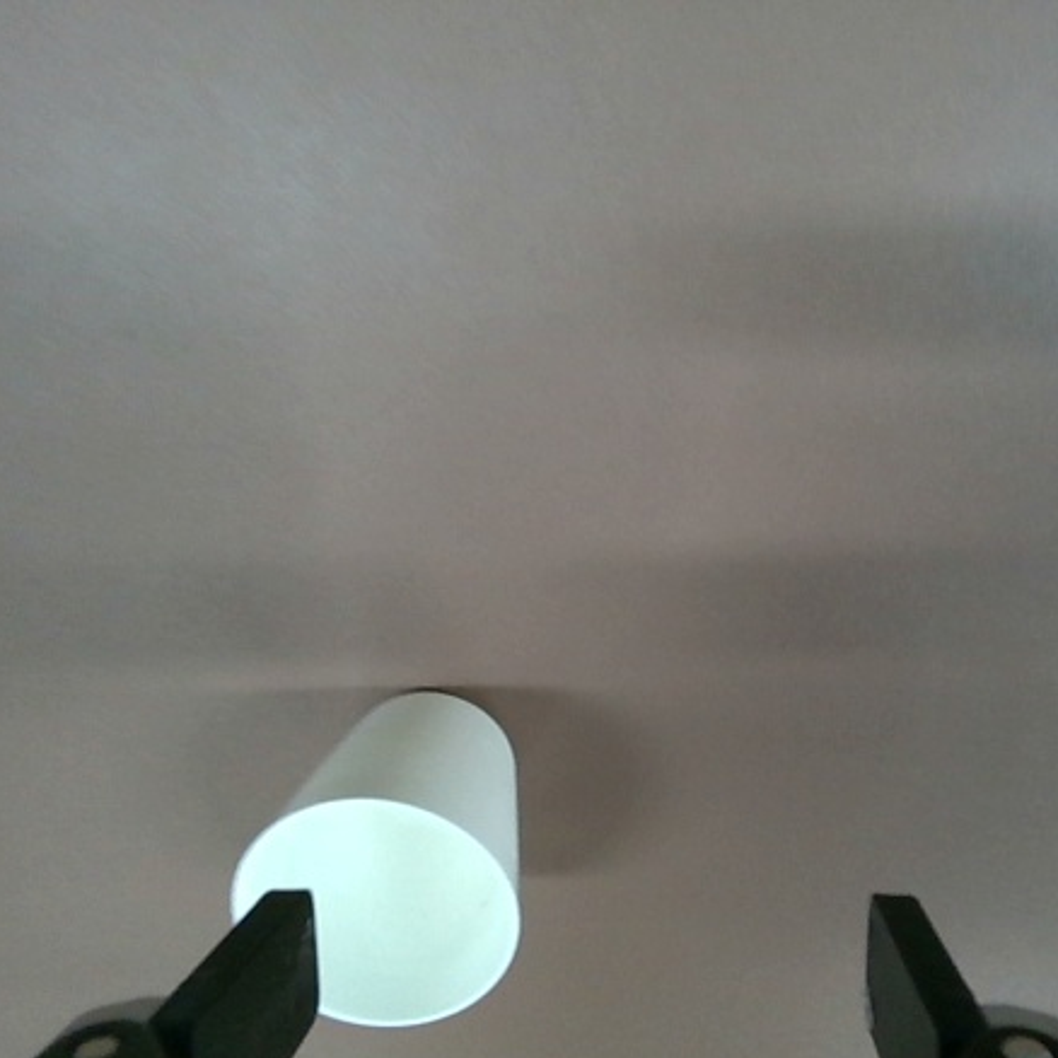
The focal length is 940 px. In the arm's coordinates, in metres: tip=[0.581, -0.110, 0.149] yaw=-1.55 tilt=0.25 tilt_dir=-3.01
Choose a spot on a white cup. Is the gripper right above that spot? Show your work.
White cup: at (431, 923)
Where the gripper would land: (604, 620)
Gap right in the picture: about -0.050 m
Gap up in the picture: about -0.062 m
Picture right, in the arm's axes = (cos(yaw), sin(yaw)) = (cos(-1.55), sin(-1.55)) = (0.021, -1.000)
Picture up, in the arm's axes = (-sin(yaw), cos(yaw)) = (1.000, 0.021)
Move = gap right * picture right + gap up * picture up = -0.050 * (0.021, -1.000) + (-0.062) * (1.000, 0.021) = (-0.063, 0.049) m
New position = tip + move = (0.581, -0.110) + (-0.063, 0.049) = (0.518, -0.061) m
Length of the move = sqrt((-0.063)^2 + 0.049^2) = 0.080 m
Lined up (within 0.02 m)? 0.080 >= 0.02, so no
